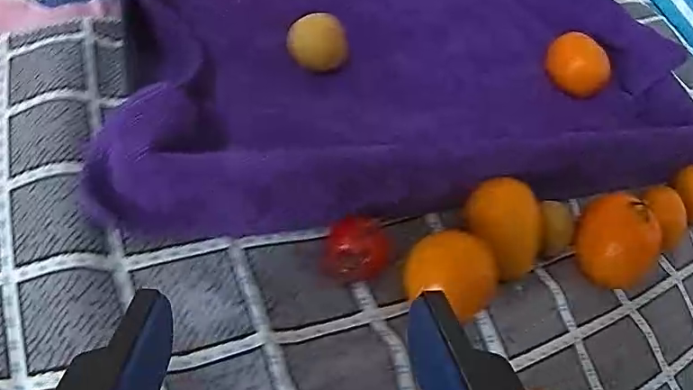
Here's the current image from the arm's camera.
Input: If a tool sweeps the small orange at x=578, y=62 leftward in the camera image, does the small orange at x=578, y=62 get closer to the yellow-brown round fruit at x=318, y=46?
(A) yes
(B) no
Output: (A)
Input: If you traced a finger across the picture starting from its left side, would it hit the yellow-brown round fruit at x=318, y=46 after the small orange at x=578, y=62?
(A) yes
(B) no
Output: (B)
